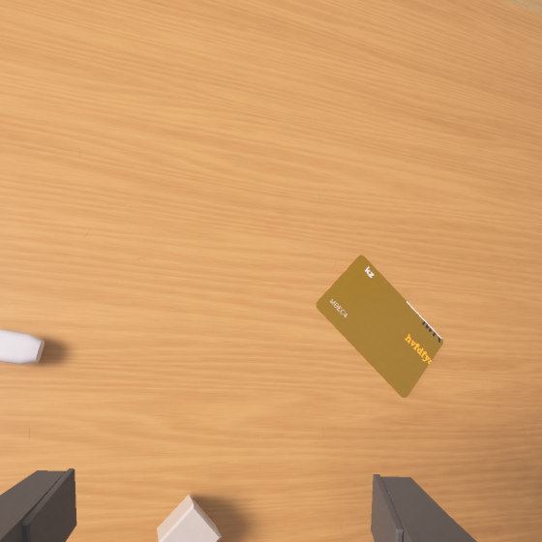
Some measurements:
The nearer to the camera, of the block near (x=188, y=525) and the point at (x=315, y=161), is the block near (x=188, y=525).
The card near (x=380, y=325) appears at a camera distance of 26.8 centimeters.
The distance of the card near (x=380, y=325) from the block near (x=188, y=525) is about 16.2 centimeters.
The distance from the camera to the point at (x=0, y=159) is 22.3 centimeters.
The distance between the camera and the point at (x=105, y=437) comes out to 20.2 centimeters.
From the viewpoint of this photo, the point at (x=184, y=69) is 27.6 centimeters away.
